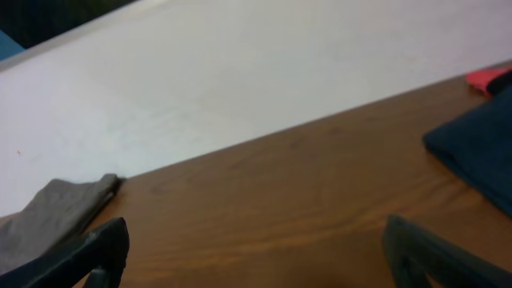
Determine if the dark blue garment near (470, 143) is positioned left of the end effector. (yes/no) no
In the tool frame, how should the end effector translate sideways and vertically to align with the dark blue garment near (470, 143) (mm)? Move the gripper 279mm to the right and 68mm down.
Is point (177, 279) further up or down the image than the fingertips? Point (177, 279) is further down in the image.
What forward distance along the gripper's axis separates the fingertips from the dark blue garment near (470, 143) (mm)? 233mm or so.
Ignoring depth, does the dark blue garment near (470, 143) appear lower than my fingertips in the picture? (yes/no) No.
